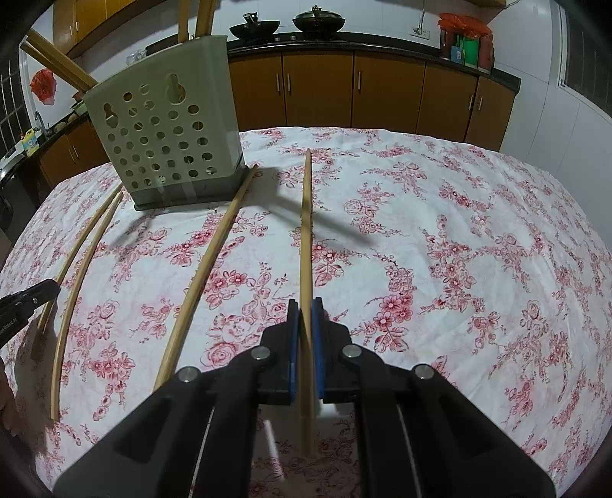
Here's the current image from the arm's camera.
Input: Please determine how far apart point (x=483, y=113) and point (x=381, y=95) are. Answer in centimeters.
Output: Approximately 73.7 centimeters
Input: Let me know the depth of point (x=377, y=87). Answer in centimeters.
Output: Approximately 102.4 centimeters
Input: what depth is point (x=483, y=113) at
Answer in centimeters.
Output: Approximately 99.3 centimeters
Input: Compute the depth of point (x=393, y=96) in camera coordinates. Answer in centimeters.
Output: Approximately 105.1 centimeters
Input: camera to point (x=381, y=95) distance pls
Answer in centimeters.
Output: Approximately 106.1 centimeters
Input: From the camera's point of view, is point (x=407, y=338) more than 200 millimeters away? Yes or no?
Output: No
